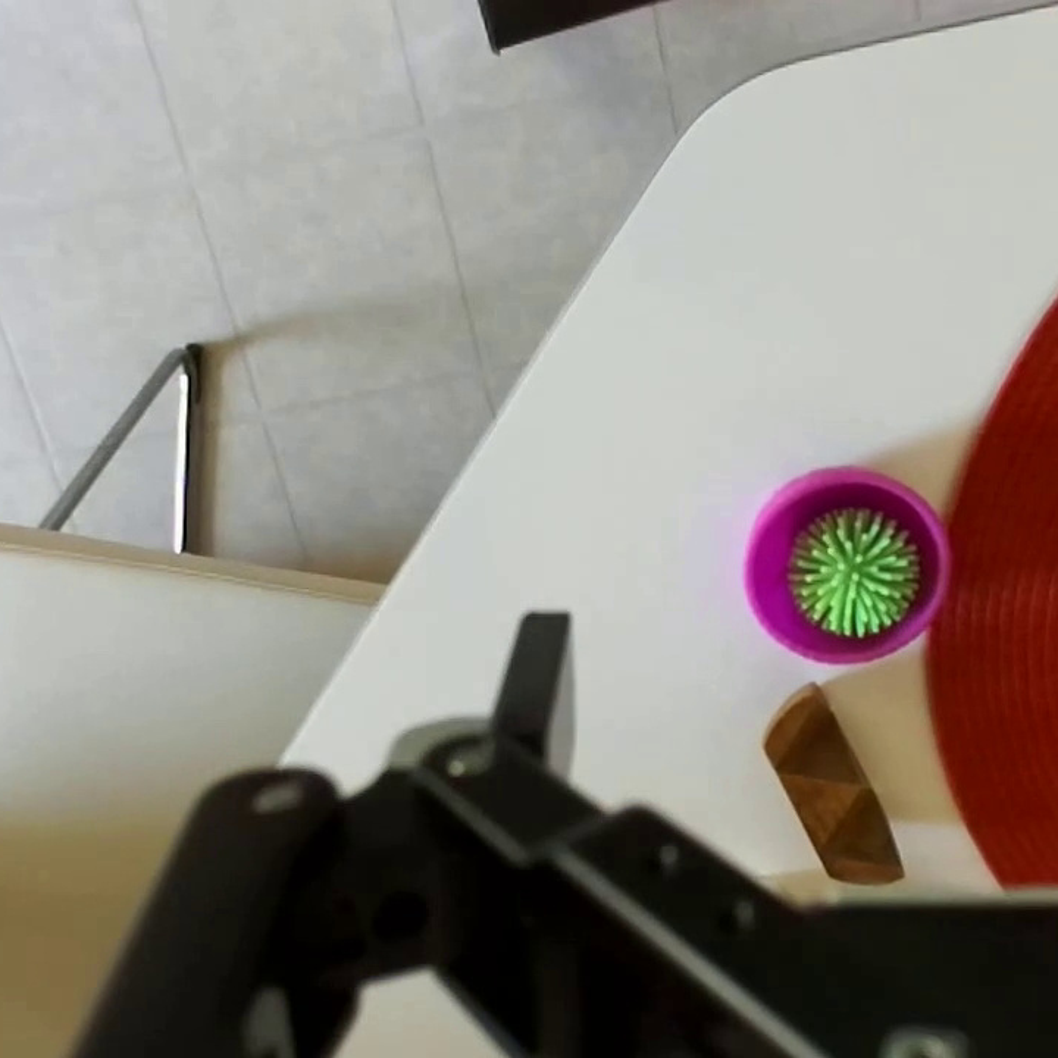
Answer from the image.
Input: Suppose the picture is drawn on a screen starting at its bottom row. Which shows up first, the magenta cup or the brown faceted block at pixel (808, 751)?
1. the brown faceted block
2. the magenta cup
Output: 1. the brown faceted block
Input: If the image is read out row by row starting from the top, is the brown faceted block at pixel (808, 751) reached before the magenta cup?
1. no
2. yes
Output: 1. no
